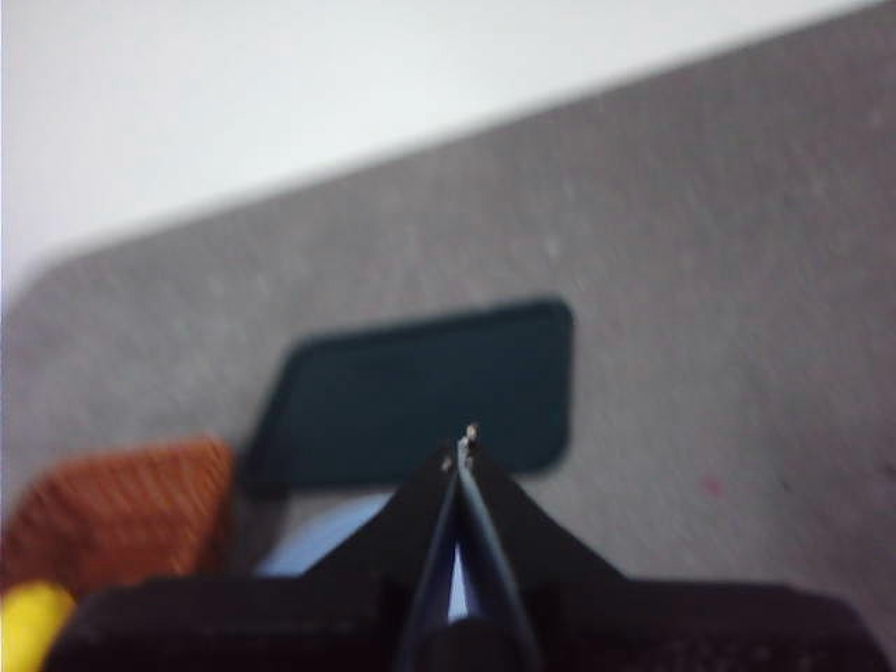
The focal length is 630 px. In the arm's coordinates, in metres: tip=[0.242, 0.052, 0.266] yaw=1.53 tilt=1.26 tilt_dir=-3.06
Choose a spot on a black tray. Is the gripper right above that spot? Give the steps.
Black tray: pixel (422, 385)
Where the gripper would land: below the picture
Offset right in the picture ≈ -0.112 m
Offset up in the picture ≈ 0.278 m
Picture right, in the arm's axes = (cos(yaw), sin(yaw)) = (cos(1.53), sin(1.53)) = (0.041, 0.999)
Picture up, in the arm's axes = (-sin(yaw), cos(yaw)) = (-0.999, 0.041)
Move = offset right × picture right + offset up × picture up = -0.112 × (0.041, 0.999) + 0.278 × (-0.999, 0.041) = (-0.282, -0.100) m
New position = tip + move = (0.242, 0.052) + (-0.282, -0.100) = (-0.040, -0.048) m
Distance to move = √((-0.282)² + (-0.100)²) = 0.299 m
Lined up (within 0.02 m)? 0.299 ≥ 0.02, so no
